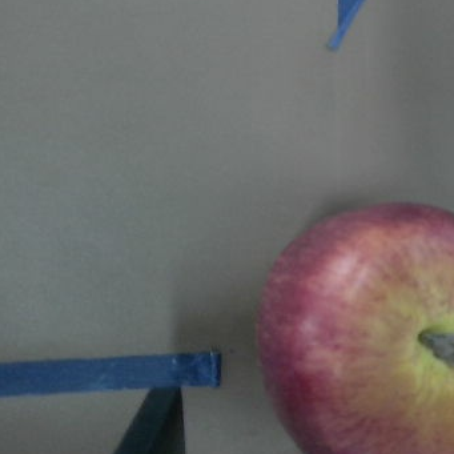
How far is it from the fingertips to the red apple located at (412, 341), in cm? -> 3.3 centimeters.
